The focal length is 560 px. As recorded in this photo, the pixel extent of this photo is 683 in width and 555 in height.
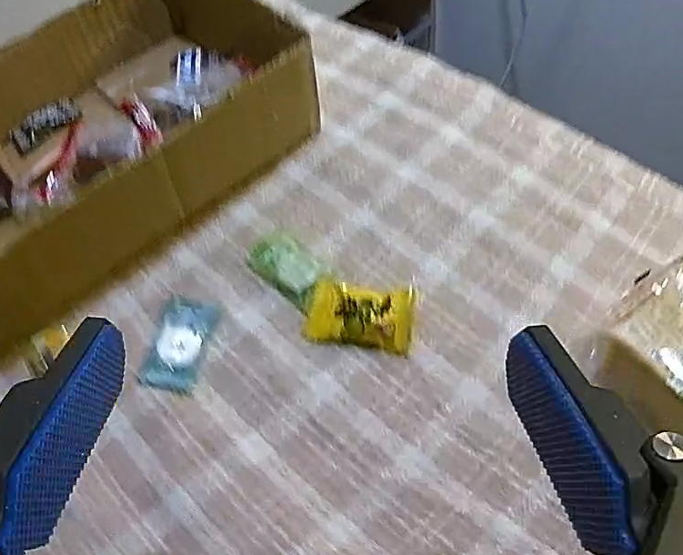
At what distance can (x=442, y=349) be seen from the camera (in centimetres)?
24.1

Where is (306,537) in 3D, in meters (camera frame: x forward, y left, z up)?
(0.200, 0.012, -0.101)

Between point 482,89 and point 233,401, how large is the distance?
0.771 ft

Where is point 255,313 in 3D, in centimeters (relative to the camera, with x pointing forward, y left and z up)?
(25.6, 3.9, -1.7)

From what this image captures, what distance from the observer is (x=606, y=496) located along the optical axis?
7.1cm

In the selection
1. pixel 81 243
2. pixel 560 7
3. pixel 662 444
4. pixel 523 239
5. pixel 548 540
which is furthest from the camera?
pixel 560 7

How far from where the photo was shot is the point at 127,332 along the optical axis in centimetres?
25.1

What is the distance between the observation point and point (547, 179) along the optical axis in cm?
28.6

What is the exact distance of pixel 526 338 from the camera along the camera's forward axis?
0.11 metres

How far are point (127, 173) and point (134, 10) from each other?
0.625 feet

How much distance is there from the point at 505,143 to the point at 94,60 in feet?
0.92

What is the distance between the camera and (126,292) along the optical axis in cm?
26.4

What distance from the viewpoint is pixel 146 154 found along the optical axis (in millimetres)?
230

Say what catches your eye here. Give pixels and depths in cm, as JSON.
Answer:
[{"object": "tabletop", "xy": [400, 170], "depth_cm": 29.7}]

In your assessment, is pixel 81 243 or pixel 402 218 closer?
pixel 81 243

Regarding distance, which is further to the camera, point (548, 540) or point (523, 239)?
point (523, 239)

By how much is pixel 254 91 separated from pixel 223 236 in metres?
0.07

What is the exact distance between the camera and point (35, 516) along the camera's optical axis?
69 millimetres
